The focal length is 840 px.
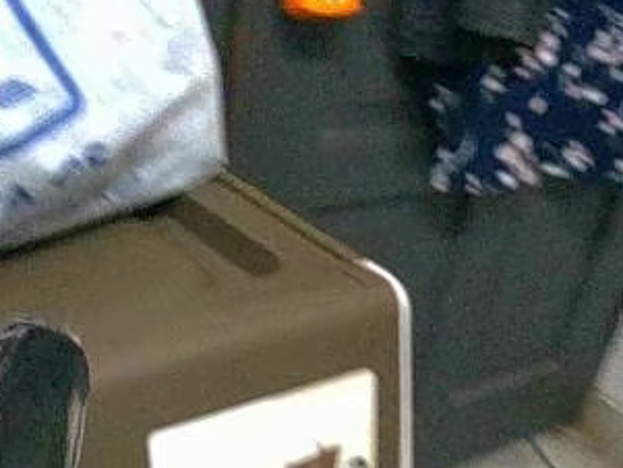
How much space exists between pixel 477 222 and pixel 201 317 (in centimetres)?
79.4

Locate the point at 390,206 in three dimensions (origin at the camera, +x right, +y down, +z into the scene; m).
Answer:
(0.087, -0.029, 0.961)

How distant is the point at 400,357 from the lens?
0.34 meters

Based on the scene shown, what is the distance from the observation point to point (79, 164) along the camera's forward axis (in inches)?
12.93

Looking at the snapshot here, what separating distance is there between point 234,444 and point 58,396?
0.21m

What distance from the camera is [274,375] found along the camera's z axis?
11.77 inches

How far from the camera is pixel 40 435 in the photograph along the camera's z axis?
0.263 ft

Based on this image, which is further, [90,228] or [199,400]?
[90,228]

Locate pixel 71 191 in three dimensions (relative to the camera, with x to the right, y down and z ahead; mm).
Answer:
(-96, -16, 336)

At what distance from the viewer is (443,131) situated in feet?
3.00

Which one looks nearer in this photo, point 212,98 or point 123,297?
point 123,297

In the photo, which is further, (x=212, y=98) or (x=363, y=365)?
(x=212, y=98)

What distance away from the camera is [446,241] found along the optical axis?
3.416 feet

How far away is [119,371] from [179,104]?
0.472 feet

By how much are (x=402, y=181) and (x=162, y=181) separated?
1.977 feet

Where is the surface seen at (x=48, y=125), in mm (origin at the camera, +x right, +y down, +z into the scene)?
(-98, -40, 316)

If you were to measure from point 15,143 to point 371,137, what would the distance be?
2.068 ft

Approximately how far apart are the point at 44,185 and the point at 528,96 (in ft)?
2.29

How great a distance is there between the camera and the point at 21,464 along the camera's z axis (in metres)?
0.07

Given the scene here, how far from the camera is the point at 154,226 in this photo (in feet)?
1.29

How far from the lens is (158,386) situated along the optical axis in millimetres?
269
